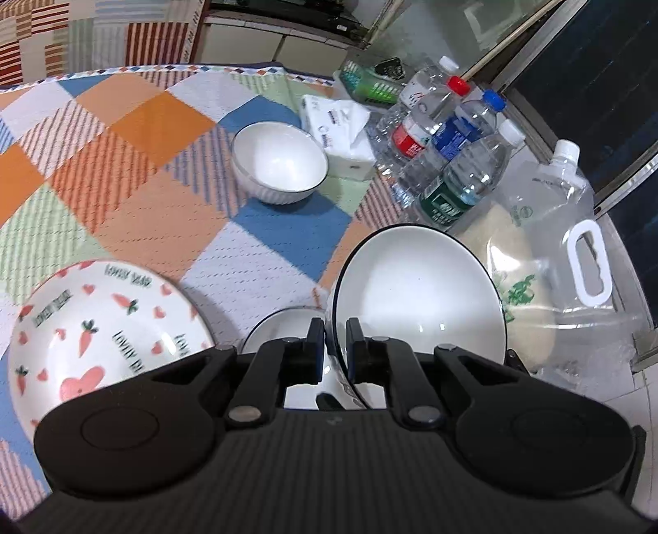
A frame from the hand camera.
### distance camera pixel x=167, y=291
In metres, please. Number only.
0.232

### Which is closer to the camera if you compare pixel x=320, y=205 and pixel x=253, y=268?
pixel x=253, y=268

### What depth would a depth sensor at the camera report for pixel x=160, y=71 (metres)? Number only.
0.414

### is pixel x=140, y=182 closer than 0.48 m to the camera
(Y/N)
Y

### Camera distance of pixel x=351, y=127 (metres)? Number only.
0.419

